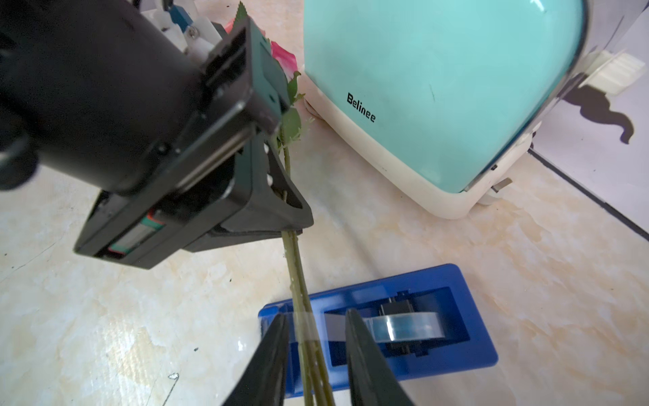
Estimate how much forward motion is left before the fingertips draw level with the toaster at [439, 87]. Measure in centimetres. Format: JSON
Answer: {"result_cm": 12.9}
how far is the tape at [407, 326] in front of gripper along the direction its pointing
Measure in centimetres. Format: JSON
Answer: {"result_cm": 2.4}
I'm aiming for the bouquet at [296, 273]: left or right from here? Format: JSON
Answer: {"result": "left"}
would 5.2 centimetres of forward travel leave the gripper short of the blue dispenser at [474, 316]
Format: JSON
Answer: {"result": false}
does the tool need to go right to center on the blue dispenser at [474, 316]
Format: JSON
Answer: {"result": true}
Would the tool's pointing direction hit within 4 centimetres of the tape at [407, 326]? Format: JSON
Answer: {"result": false}
